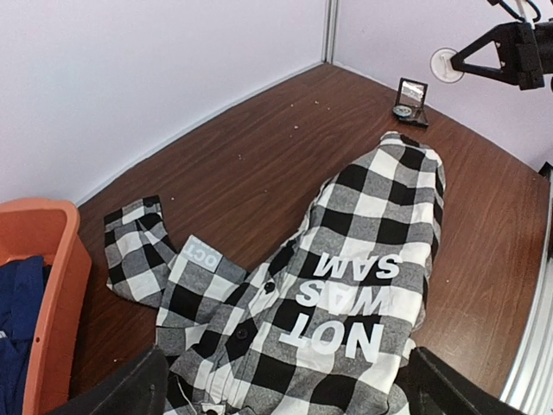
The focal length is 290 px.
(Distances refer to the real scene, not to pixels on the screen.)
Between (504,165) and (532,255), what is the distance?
0.237m

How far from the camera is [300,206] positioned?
0.445 meters

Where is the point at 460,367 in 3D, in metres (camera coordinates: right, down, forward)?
(0.224, 0.192, 0.288)

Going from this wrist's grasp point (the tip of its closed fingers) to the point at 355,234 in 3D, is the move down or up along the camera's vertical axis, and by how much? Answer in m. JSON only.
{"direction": "up", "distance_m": 0.029}

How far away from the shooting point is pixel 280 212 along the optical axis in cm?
43.9

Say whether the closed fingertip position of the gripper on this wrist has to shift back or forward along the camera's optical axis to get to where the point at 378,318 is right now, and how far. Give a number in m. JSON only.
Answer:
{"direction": "forward", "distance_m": 0.156}

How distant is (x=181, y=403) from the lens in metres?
0.243

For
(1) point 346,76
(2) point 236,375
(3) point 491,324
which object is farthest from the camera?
(1) point 346,76

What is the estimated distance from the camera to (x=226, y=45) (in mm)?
549

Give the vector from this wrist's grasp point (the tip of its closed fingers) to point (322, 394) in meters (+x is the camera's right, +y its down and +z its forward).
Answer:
(0.034, 0.108, 0.135)

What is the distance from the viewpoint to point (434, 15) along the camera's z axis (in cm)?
52.1

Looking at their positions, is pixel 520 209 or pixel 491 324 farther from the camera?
pixel 520 209

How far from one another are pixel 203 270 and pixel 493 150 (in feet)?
2.176

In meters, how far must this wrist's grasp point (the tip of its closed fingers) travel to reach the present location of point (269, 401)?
0.212

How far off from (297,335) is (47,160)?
486 mm

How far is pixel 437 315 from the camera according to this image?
335 millimetres

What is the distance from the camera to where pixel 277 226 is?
422mm

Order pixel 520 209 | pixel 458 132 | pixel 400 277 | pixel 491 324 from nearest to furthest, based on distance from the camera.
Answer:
pixel 400 277 → pixel 491 324 → pixel 520 209 → pixel 458 132

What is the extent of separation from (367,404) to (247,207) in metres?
0.322

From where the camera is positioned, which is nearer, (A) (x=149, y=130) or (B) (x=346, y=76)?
(A) (x=149, y=130)

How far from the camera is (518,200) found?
0.459 m

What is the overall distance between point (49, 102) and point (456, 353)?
27.50 inches

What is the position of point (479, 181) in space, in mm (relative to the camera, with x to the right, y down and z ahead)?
(386, -69, 487)

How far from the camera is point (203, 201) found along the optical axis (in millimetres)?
451

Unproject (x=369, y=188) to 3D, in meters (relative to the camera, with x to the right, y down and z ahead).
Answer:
(0.120, -0.040, 0.398)

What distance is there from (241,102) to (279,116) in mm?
109
